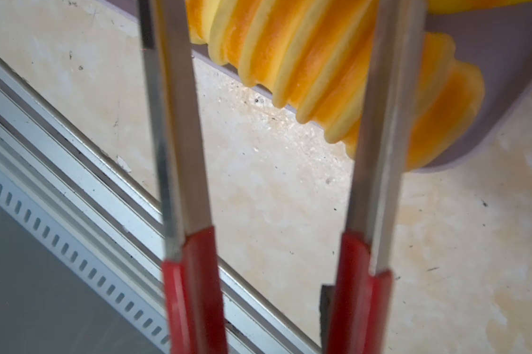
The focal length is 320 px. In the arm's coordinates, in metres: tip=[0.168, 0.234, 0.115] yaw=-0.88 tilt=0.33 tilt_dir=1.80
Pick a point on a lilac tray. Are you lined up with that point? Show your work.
Lilac tray: pixel (512, 39)
Where the gripper would land: (320, 165)
Error right in the picture ≈ 0.083 m
Error up in the picture ≈ 0.070 m
Picture right, in the arm's axes = (cos(yaw), sin(yaw)) = (cos(-0.88), sin(-0.88)) = (0.637, -0.771)
Picture up, in the arm's axes = (-sin(yaw), cos(yaw)) = (0.771, 0.637)
Move = error right × picture right + error up × picture up = 0.083 × (0.637, -0.771) + 0.070 × (0.771, 0.637) = (0.107, -0.019) m
Goal = tip + move = (0.168, 0.234) + (0.107, -0.019) = (0.275, 0.215) m
Distance to move = √(0.107² + (-0.019)²) = 0.109 m
Lined up (within 0.02 m)? 0.109 ≥ 0.02, so no
